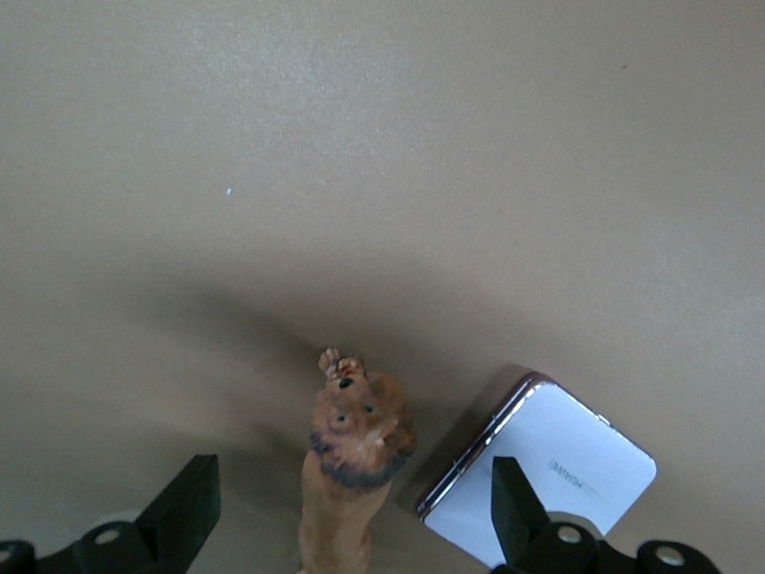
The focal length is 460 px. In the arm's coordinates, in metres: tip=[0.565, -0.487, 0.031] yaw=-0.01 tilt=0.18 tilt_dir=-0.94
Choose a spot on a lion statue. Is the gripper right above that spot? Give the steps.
Lion statue: at (349, 459)
Where the gripper would land: (357, 467)
Gap right in the image ≈ -0.003 m
Gap up in the image ≈ 0.017 m
Image right, in the arm's axes = (cos(yaw), sin(yaw)) = (cos(-0.01), sin(-0.01)) = (1.000, -0.010)
Image up, in the arm's axes = (-sin(yaw), cos(yaw)) = (0.010, 1.000)
Move = gap right * image right + gap up * image up = -0.003 * (1.000, -0.010) + 0.017 * (0.010, 1.000) = (-0.003, 0.017) m
Target = tip + move = (0.565, -0.487) + (-0.003, 0.017) = (0.562, -0.470) m
Length of the move = sqrt((-0.003)^2 + 0.017^2) = 0.017 m
Lined up (within 0.02 m)? 0.017 < 0.02, so yes
